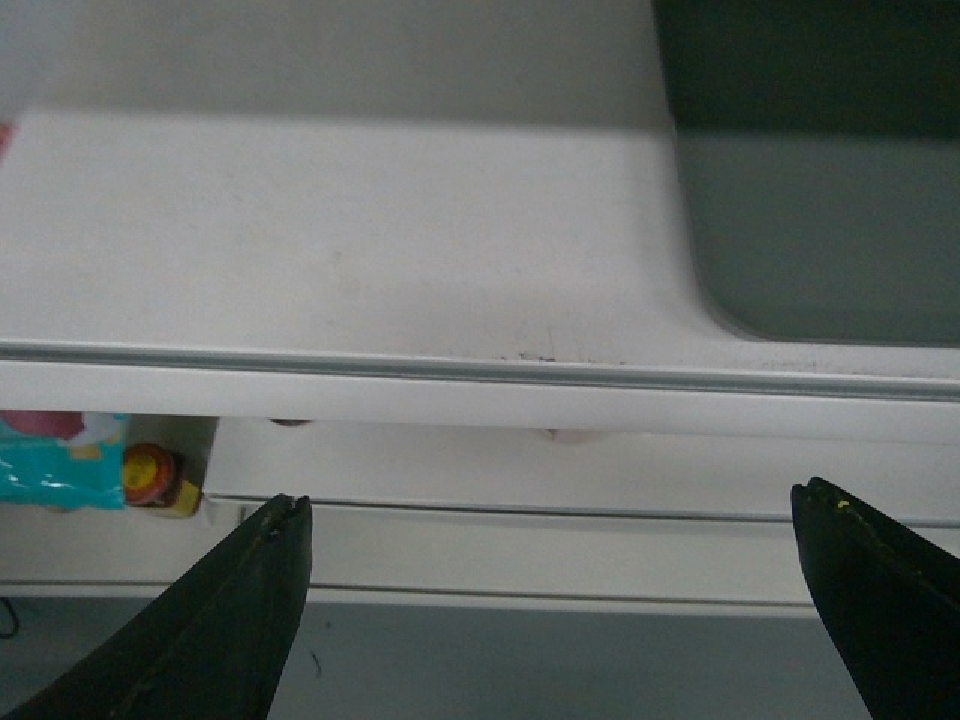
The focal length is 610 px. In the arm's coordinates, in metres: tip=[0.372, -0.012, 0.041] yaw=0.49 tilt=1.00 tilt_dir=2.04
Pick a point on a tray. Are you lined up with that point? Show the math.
Tray: at (824, 179)
Going straight down, the gripper lands at: (517, 596)
Gap right in the picture ≈ 0.150 m
Gap up in the picture ≈ 0.182 m
Picture right, in the arm's axes = (cos(yaw), sin(yaw)) = (cos(0.49), sin(0.49)) = (0.882, 0.471)
Picture up, in the arm's axes = (-sin(yaw), cos(yaw)) = (-0.471, 0.882)
Move = gap right · picture right + gap up · picture up = 0.150 · (0.882, 0.471) + 0.182 · (-0.471, 0.882) = (0.047, 0.231) m
Goal = tip + move = (0.372, -0.012) + (0.047, 0.231) = (0.419, 0.219) m
Distance to move = √(0.047² + 0.231²) = 0.236 m
Lined up (within 0.02 m)? 0.236 ≥ 0.02, so no
